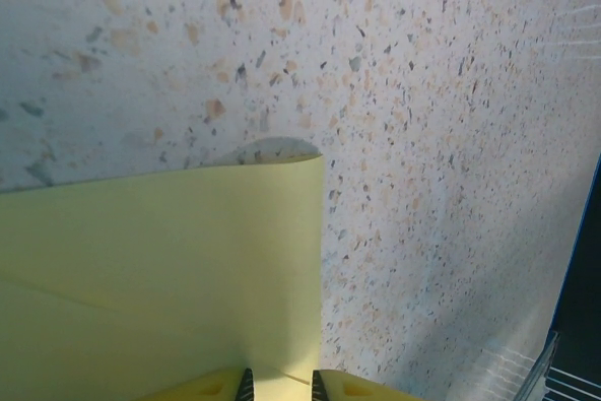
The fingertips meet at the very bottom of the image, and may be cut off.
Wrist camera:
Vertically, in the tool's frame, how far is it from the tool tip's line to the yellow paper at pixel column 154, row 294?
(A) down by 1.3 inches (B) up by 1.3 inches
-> B
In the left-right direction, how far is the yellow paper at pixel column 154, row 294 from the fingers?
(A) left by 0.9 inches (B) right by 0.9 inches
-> A
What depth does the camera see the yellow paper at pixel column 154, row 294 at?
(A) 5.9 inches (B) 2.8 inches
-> B
